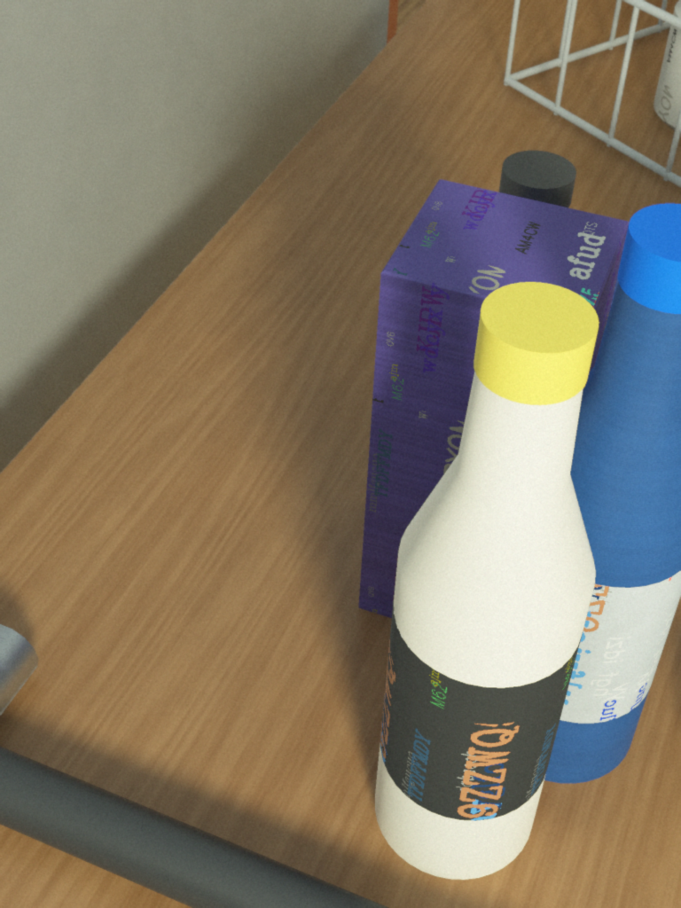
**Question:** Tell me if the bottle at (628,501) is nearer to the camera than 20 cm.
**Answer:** nope

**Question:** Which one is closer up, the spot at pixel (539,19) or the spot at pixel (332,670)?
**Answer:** spot at pixel (332,670)

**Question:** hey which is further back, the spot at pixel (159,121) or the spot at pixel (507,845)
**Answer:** spot at pixel (159,121)

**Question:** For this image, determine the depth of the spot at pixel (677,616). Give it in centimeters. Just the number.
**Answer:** 55.3

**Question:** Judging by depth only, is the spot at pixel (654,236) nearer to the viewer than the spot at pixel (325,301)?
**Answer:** yep

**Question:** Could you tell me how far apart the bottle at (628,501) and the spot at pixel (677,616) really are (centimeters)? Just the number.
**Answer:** 18.1

